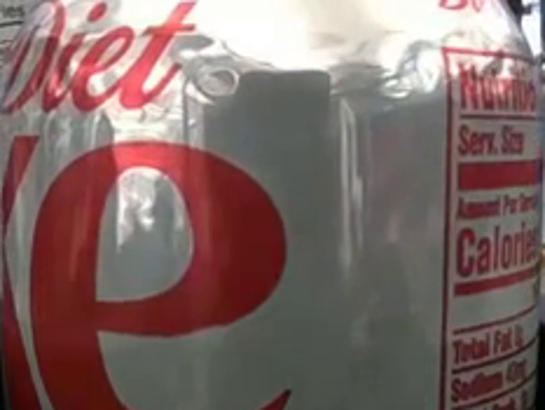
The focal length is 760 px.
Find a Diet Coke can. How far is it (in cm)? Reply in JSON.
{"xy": [274, 80], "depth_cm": 6.8}
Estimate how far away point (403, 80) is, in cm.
7.0
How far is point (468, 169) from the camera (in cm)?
7.2
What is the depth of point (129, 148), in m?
0.07
